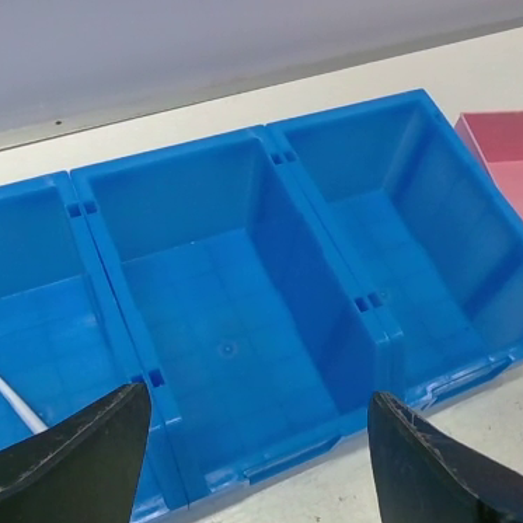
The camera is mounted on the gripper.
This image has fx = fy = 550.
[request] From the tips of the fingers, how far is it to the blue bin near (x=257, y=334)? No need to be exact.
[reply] 319mm.
